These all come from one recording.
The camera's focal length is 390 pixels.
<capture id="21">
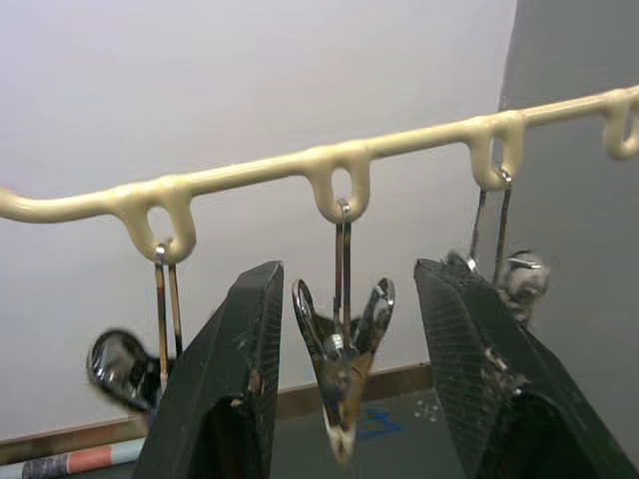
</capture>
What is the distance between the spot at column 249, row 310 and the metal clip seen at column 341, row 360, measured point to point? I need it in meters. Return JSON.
{"result_m": 0.042}
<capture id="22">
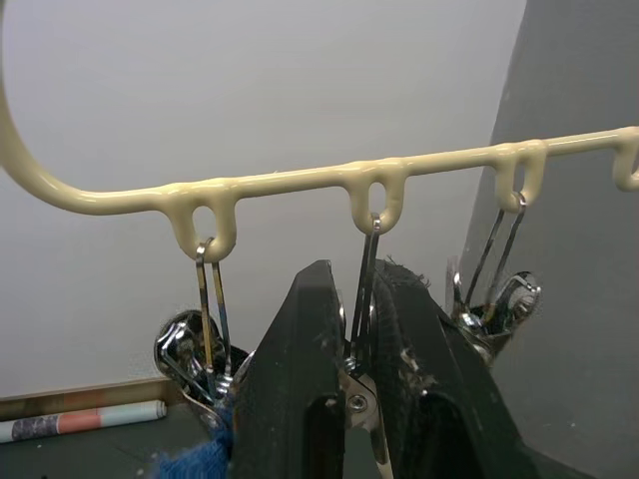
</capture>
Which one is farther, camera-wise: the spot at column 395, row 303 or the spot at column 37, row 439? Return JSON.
{"result": "spot at column 37, row 439"}
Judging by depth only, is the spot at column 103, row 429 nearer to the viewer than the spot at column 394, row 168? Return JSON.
{"result": false}
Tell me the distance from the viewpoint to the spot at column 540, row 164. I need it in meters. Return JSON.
{"result_m": 0.126}
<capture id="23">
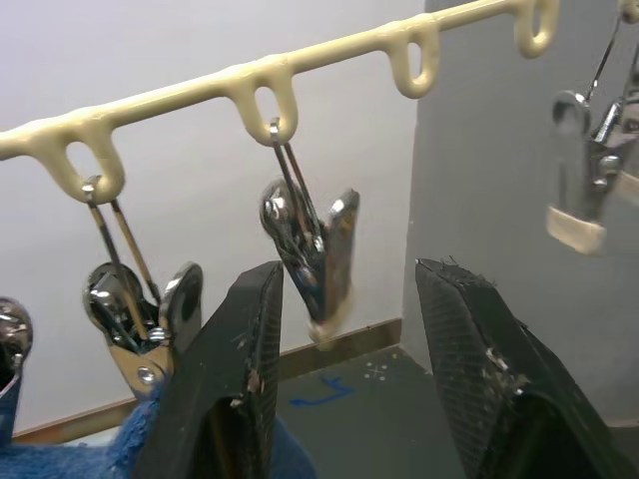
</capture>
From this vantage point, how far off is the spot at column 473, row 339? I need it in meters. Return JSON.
{"result_m": 0.069}
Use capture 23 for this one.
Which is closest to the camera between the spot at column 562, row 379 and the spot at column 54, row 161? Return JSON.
{"result": "spot at column 562, row 379"}
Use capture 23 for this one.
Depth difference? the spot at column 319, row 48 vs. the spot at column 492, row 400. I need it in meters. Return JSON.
{"result_m": 0.060}
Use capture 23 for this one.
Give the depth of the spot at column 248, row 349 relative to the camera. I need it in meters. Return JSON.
{"result_m": 0.066}
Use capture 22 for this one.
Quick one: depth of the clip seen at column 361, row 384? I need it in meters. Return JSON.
{"result_m": 0.088}
